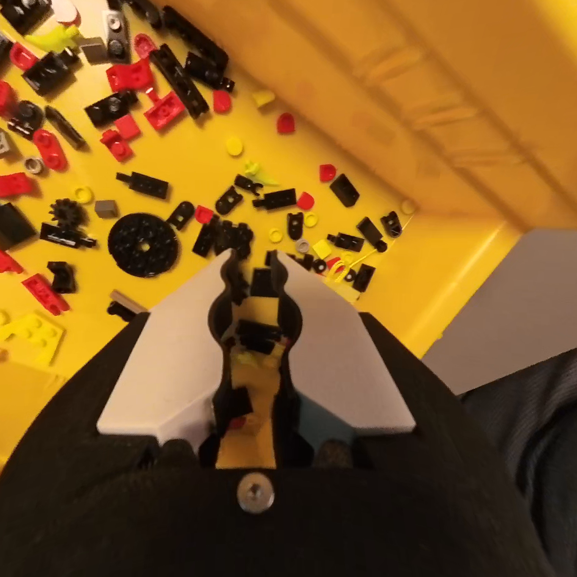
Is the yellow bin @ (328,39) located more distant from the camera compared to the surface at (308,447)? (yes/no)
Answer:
No.
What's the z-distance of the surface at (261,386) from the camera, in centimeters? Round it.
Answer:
Close to 20 centimeters.
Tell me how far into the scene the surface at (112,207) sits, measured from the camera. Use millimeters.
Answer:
130 millimeters from the camera.
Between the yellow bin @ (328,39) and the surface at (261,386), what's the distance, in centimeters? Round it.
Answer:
I'd say 18 centimeters.
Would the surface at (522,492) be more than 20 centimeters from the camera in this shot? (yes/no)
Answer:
Yes.
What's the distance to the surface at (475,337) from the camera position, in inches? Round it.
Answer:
9 inches or so.
